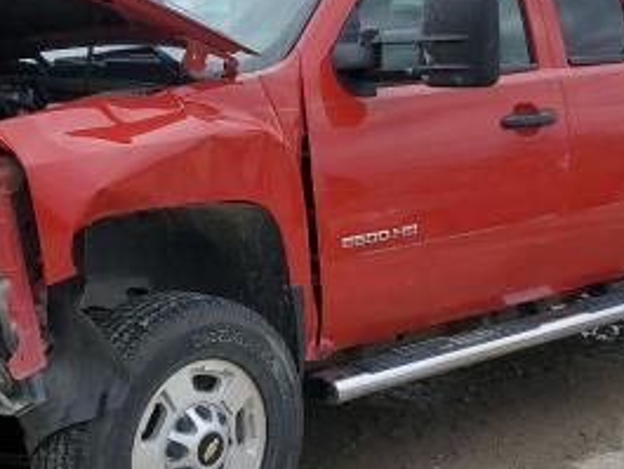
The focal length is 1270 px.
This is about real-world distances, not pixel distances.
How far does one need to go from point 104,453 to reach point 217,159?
0.89m

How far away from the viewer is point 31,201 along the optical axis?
3.19 m

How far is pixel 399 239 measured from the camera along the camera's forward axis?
4.26 metres

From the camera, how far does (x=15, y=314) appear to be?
323 cm

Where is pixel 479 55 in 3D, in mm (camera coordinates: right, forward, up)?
(507, 3853, 542)

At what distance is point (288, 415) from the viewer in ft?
12.8

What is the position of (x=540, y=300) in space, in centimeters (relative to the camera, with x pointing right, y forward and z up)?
(90, 503, -26)

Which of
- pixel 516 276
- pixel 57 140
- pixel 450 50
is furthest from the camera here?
pixel 516 276

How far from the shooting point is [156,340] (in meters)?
3.54

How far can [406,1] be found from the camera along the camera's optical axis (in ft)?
14.7

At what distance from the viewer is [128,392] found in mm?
3467

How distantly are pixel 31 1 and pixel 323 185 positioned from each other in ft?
3.46

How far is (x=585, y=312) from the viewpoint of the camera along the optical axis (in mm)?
5079

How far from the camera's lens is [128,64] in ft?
14.0

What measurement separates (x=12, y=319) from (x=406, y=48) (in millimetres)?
1682

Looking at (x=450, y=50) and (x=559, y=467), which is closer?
(x=450, y=50)

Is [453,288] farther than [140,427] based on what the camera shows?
Yes

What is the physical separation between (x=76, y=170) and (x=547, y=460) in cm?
247

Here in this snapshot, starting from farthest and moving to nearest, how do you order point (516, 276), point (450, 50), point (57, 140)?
point (516, 276) → point (450, 50) → point (57, 140)

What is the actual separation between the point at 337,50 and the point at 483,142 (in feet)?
2.29

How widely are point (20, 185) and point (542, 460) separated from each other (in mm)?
2557

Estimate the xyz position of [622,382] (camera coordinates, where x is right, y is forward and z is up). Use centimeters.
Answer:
(145, 591, -69)

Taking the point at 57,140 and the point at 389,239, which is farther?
the point at 389,239
